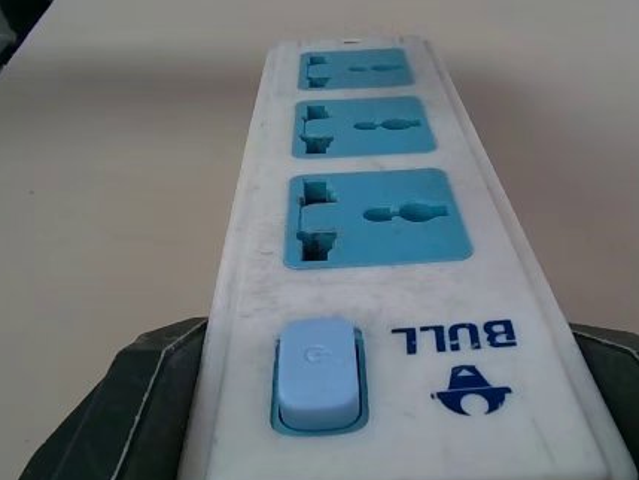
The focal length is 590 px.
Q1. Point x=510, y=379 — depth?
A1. 7 centimeters.

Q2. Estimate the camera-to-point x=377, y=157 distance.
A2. 13 centimeters.

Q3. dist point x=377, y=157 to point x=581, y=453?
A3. 8 centimeters.

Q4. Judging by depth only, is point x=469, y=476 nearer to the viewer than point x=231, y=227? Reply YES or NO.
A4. YES.

